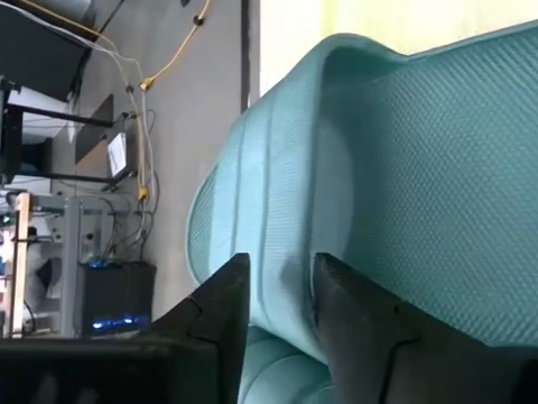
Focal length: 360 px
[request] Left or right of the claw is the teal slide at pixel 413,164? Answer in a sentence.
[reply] The teal slide at pixel 413,164 is positioned to the gripper's right.
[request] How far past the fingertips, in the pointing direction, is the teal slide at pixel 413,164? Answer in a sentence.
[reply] In the pointing direction, the distance still to close between the jaws and the teal slide at pixel 413,164 is 16 millimeters.
